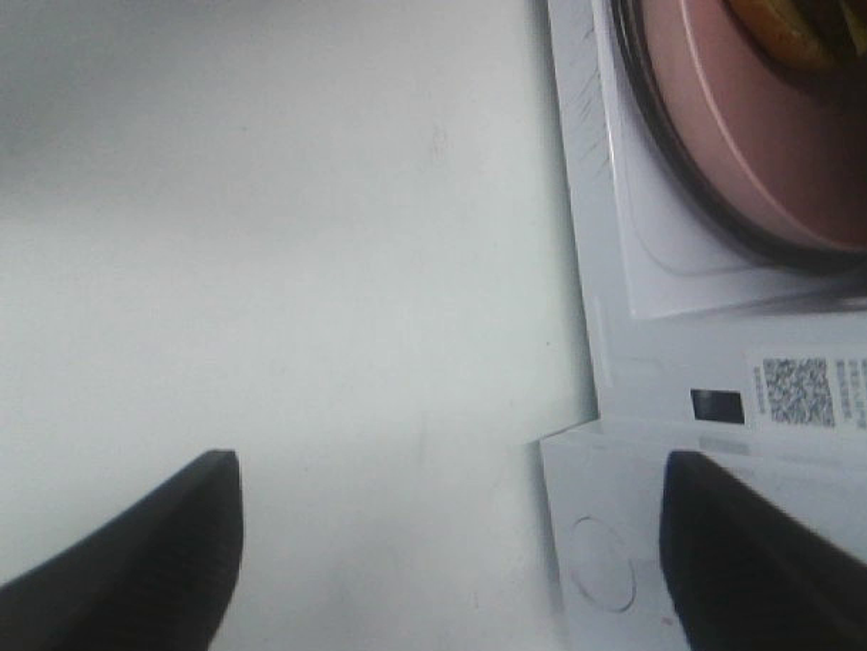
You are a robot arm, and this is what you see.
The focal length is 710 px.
> In the picture, is moving to the microwave at pixel x=815, y=378 from the centre a move towards or away from the right edge?
towards
> Suppose the gripper grabbed at its current spot and missed the burger at pixel x=805, y=34; from the camera's view, was the miss to the right or left of the burger at pixel x=805, y=34?
left
> If the hand sits mid-frame, which side of it, right or left, has less room to spare because of the burger at pixel x=805, y=34?
right
